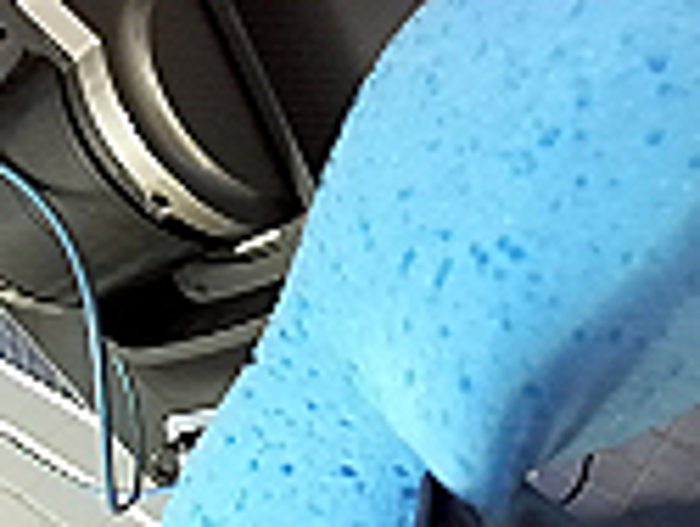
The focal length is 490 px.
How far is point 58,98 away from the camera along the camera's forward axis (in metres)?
0.192

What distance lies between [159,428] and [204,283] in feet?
0.373

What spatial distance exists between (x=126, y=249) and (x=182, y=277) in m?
0.147

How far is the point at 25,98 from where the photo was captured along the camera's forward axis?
0.673 feet

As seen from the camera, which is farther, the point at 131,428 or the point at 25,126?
the point at 131,428

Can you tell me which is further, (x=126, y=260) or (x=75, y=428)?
(x=75, y=428)

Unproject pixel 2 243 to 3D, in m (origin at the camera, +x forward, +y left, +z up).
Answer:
(0.246, 0.168, 0.009)

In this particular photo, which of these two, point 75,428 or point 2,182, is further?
point 75,428

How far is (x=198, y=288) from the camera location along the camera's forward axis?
36.6 cm

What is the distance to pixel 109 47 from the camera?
0.181 m

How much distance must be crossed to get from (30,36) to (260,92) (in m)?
0.083

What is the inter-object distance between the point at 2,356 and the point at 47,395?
0.133 meters

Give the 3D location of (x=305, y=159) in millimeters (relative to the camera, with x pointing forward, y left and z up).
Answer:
(224, 20, 47)

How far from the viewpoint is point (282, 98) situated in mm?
220

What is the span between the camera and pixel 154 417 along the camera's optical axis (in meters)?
0.368

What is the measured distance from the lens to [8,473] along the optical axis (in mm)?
898

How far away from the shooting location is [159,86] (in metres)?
0.186

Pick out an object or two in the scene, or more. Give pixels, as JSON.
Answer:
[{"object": "sponge", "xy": [551, 255]}]
